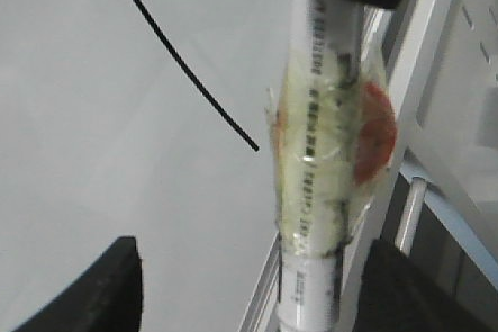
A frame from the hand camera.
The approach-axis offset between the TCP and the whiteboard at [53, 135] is 6.2 cm.
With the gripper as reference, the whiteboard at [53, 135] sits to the left.
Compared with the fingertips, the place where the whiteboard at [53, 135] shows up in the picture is higher.
